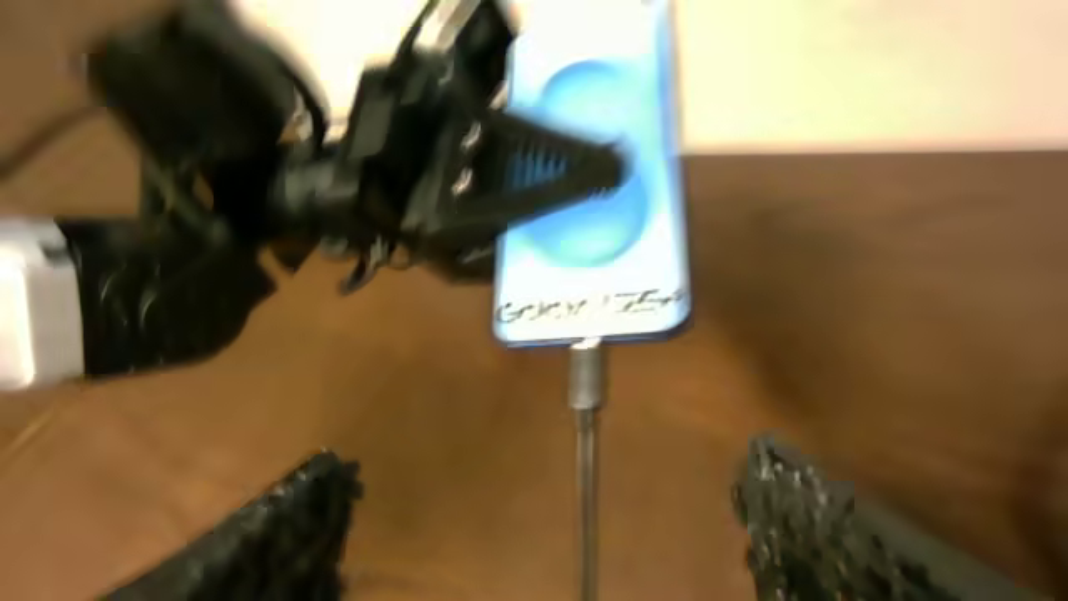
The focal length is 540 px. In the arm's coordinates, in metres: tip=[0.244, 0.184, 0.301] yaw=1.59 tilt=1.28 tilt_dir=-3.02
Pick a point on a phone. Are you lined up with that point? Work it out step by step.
Phone: pixel (594, 206)
Spot straight below the gripper: below the picture
Offset right in the picture ≈ 0.014 m
Offset up in the picture ≈ 0.139 m
Picture right, in the arm's axes = (cos(yaw), sin(yaw)) = (cos(1.59), sin(1.59)) = (-0.019, 1.000)
Picture up, in the arm's axes = (-sin(yaw), cos(yaw)) = (-1.000, -0.019)
Move = offset right × picture right + offset up × picture up = 0.014 × (-0.019, 1.000) + 0.139 × (-1.000, -0.019) = (-0.139, 0.011) m
New position = tip + move = (0.244, 0.184) + (-0.139, 0.011) = (0.105, 0.195) m
Length of the move = √((-0.139)² + 0.011²) = 0.139 m
Lined up (within 0.02 m)? 0.139 ≥ 0.02, so no
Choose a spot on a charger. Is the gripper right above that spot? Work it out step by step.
Charger: pixel (583, 383)
Spot straight below the gripper: below the picture
Offset right in the picture ≈ -0.005 m
Offset up in the picture ≈ 0.084 m
Picture right, in the arm's axes = (cos(yaw), sin(yaw)) = (cos(1.59), sin(1.59)) = (-0.019, 1.000)
Picture up, in the arm's axes = (-sin(yaw), cos(yaw)) = (-1.000, -0.019)
Move = offset right × picture right + offset up × picture up = -0.005 × (-0.019, 1.000) + 0.084 × (-1.000, -0.019) = (-0.084, -0.007) m
New position = tip + move = (0.244, 0.184) + (-0.084, -0.007) = (0.160, 0.177) m
Length of the move = √((-0.084)² + (-0.007)²) = 0.084 m
Lined up (within 0.02 m)? 0.084 ≥ 0.02, so no
